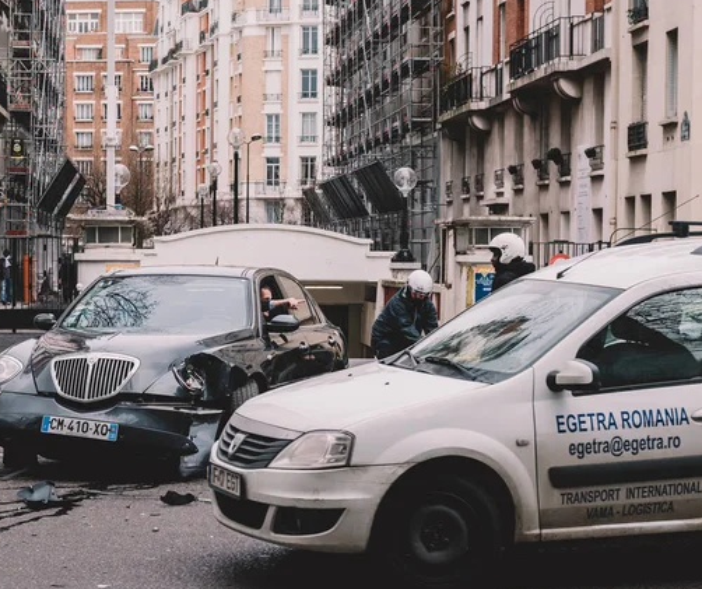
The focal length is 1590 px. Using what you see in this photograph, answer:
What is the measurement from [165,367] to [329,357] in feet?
9.91

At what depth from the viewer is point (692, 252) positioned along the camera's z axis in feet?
26.1

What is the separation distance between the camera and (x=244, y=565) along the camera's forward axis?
26.4 ft

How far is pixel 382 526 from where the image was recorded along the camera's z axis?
281 inches

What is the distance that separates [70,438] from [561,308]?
14.0 ft

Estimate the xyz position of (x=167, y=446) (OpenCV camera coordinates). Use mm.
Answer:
(-1254, 1040, 10818)

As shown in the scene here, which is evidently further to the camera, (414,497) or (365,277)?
(365,277)

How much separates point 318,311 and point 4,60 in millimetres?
46336

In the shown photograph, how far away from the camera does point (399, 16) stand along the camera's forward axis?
56498mm

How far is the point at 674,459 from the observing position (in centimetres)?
743

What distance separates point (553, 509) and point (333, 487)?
3.42 feet

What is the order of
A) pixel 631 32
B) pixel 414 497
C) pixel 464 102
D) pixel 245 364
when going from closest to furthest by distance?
pixel 414 497, pixel 245 364, pixel 631 32, pixel 464 102

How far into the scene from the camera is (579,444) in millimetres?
7324

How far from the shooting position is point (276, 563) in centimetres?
815

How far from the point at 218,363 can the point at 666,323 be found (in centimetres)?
436

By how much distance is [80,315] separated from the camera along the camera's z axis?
487 inches

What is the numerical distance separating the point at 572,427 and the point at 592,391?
0.20 m

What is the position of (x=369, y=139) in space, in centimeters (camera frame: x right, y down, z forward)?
(77, -632, 6472)

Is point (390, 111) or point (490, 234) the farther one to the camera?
point (390, 111)

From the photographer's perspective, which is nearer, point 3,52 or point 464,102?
point 464,102

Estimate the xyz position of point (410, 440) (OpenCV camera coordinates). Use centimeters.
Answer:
(27, 65, 710)

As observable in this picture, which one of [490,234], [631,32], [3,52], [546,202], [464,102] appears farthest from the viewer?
[3,52]

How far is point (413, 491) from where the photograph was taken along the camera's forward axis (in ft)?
23.5
